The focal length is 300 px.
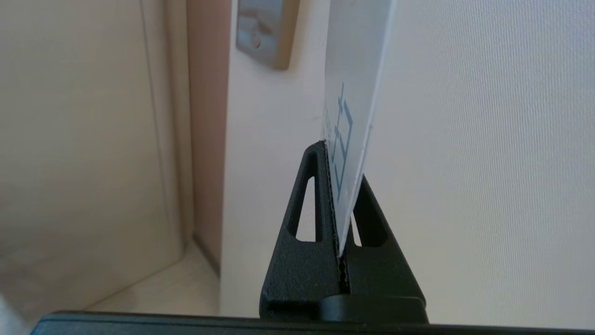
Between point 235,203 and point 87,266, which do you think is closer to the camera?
point 235,203

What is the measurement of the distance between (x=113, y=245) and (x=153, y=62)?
1.700ft

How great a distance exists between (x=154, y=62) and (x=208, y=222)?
50.8 cm

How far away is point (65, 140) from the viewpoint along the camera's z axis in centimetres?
59.3

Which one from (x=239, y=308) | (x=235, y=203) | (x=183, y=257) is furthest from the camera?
(x=183, y=257)

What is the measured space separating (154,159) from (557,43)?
796 mm

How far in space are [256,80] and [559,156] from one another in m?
0.295

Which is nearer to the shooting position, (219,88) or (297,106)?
(297,106)

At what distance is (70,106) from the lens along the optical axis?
568 millimetres

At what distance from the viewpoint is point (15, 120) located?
51.9cm

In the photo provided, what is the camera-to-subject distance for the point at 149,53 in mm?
621

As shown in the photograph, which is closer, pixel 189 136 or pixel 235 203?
pixel 235 203

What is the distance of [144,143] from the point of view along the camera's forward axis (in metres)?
0.721

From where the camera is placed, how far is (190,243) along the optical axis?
1063 mm

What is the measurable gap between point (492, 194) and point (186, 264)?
975mm

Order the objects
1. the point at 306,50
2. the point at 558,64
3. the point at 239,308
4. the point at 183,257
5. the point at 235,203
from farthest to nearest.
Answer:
the point at 183,257 → the point at 239,308 → the point at 235,203 → the point at 306,50 → the point at 558,64

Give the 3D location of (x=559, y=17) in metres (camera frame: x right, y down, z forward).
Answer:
(0.144, -0.083, 0.159)

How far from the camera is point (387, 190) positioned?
0.285 m

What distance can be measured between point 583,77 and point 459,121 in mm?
69

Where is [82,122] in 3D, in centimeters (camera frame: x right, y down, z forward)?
(-43.6, -9.6, 59.9)

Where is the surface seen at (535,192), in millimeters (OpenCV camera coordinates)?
(164, 16, 200)

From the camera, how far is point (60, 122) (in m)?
0.571

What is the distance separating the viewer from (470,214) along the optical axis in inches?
9.39
